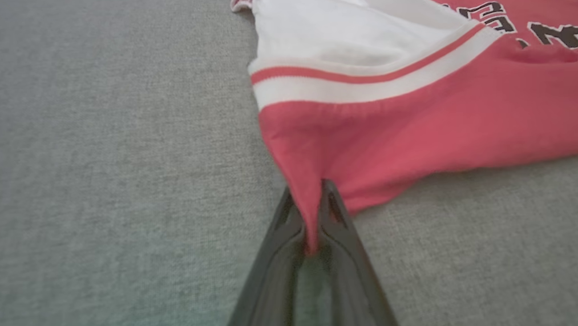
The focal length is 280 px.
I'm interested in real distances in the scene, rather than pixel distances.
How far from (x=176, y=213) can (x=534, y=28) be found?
26.3cm

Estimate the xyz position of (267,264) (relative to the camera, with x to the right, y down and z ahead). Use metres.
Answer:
(-0.005, 0.025, 0.068)

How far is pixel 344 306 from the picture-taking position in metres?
0.061

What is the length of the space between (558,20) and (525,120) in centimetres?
17.9

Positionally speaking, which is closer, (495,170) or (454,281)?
(454,281)

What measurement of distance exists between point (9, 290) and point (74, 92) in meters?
0.087

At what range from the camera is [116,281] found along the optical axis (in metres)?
0.086

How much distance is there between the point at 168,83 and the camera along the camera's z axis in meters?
0.137

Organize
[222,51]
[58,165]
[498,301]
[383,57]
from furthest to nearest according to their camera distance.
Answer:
[222,51], [383,57], [58,165], [498,301]

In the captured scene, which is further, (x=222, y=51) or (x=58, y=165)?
(x=222, y=51)

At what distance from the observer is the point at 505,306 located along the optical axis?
84 mm

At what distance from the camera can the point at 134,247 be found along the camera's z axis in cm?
9.1

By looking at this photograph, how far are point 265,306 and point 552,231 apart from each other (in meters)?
0.116

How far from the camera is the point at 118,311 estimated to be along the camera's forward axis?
0.081 meters

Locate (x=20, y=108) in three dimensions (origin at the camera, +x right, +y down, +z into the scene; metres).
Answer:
(-0.117, -0.024, 0.125)

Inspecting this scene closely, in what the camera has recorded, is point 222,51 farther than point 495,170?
Yes

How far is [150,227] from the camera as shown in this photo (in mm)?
95

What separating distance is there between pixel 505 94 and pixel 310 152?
105mm

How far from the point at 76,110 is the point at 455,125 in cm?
16.3

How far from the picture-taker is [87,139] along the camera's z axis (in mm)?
115

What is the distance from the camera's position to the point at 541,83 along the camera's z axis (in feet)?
0.434

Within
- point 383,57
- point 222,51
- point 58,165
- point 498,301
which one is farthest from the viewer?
point 222,51

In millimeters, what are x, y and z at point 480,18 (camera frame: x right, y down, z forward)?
(143, -109, 195)
